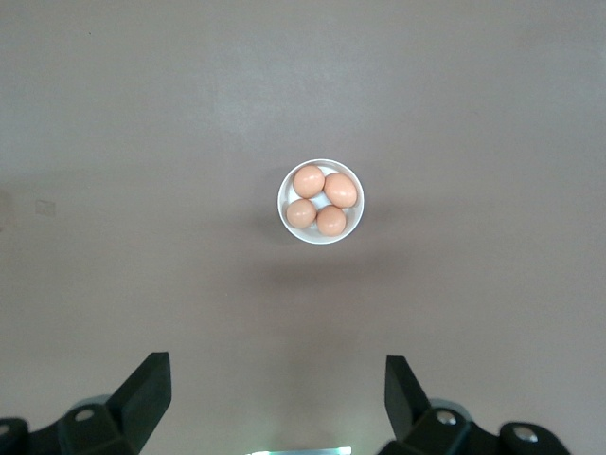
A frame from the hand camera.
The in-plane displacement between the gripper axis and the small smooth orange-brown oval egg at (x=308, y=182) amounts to 0.02 m right and 0.08 m up.
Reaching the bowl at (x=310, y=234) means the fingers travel 0.02 m right, 0.01 m up and 0.36 m forward.
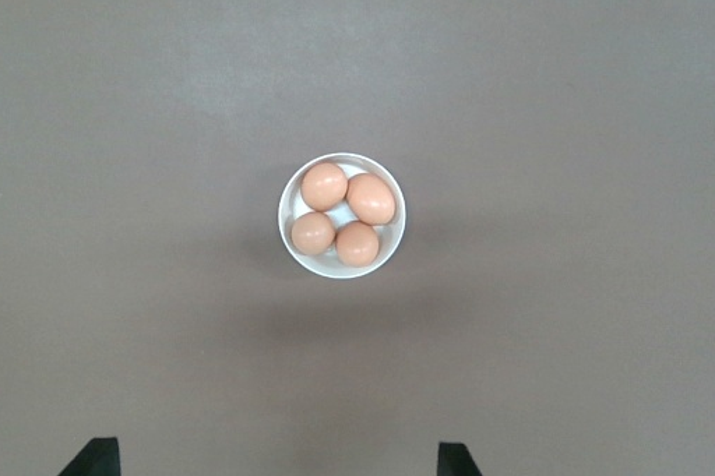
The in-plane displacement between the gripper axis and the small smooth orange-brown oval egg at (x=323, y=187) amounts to 0.02 m right and 0.08 m up.
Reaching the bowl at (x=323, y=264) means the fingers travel 0.02 m right, 0.01 m up and 0.36 m forward.
